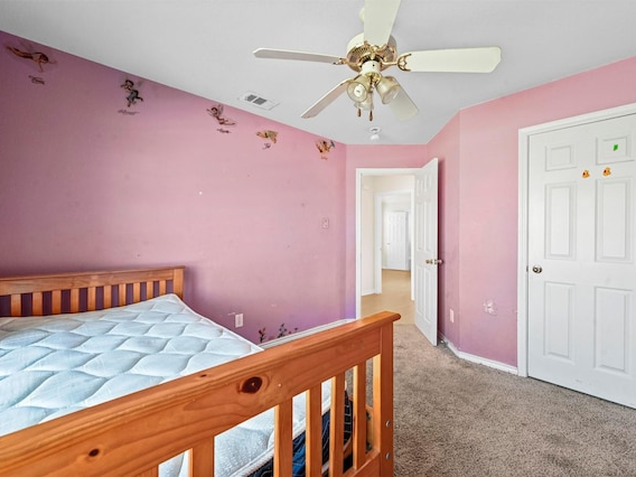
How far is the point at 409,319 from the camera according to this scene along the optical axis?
388 cm

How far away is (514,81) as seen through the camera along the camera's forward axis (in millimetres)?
2106

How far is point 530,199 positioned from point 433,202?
0.86 m

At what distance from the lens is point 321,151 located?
3.41 meters

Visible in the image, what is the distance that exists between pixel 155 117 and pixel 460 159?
8.41 ft

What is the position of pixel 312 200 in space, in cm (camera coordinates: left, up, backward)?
(5, 42, -334)

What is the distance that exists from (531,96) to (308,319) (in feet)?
9.43

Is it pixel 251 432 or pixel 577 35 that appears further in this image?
pixel 577 35

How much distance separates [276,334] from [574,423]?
2.36m

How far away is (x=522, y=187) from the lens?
2.26m

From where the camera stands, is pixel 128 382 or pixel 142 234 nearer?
pixel 128 382

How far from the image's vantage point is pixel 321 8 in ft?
4.78

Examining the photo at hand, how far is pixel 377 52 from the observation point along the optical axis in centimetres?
125

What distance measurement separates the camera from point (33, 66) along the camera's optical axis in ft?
6.00

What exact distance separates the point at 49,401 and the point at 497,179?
2934mm

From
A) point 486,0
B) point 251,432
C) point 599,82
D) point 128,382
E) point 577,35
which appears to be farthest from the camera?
point 599,82

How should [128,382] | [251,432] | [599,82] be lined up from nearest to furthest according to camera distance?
[251,432], [128,382], [599,82]

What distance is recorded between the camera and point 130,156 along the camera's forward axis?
218cm

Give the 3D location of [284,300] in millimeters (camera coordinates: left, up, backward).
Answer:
(340, -650, -3110)

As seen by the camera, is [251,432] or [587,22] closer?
[251,432]

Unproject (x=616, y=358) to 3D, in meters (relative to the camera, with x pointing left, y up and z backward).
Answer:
(-1.99, -0.80, -1.90)

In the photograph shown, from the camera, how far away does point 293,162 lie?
3.16 m

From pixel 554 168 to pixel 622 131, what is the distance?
0.40 meters
